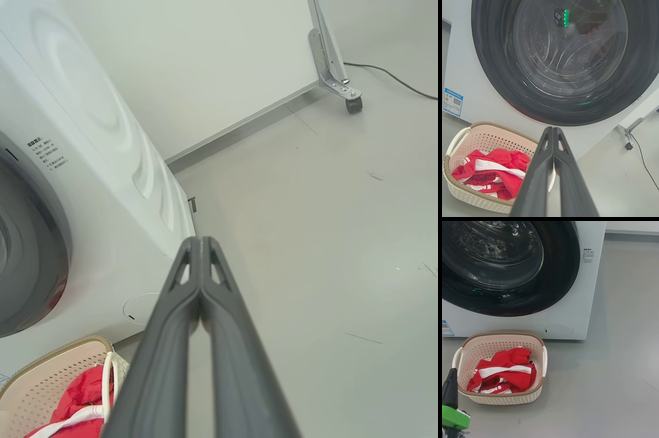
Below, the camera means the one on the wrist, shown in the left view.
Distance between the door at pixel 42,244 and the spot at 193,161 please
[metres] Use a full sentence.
Between the door at pixel 42,244 and the spot at 193,161, the distance is 0.879 meters.
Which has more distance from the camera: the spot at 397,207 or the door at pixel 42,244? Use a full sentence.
Out of the door at pixel 42,244 and the spot at 397,207, the one further from the camera is the spot at 397,207.
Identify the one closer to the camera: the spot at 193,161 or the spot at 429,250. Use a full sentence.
Of the spot at 193,161 and the spot at 429,250, the camera is closer to the spot at 429,250.
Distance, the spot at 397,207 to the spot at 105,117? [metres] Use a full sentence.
The spot at 397,207 and the spot at 105,117 are 0.644 meters apart.
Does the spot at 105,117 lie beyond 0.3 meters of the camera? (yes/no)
Yes.
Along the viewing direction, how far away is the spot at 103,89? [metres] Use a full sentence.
The range from the camera to the spot at 103,89 is 0.701 meters.
